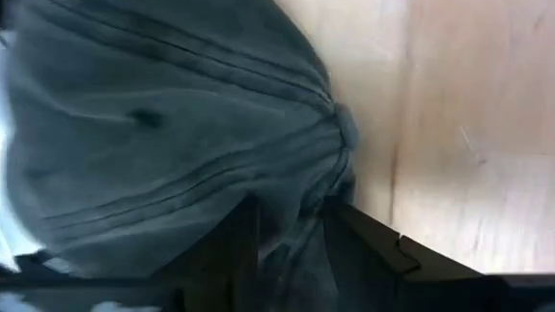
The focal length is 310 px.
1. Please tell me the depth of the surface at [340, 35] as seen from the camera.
10.2 centimetres
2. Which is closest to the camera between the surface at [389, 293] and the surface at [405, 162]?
the surface at [389, 293]
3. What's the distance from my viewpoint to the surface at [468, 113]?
9.3 centimetres
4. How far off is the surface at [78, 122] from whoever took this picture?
11.1 centimetres
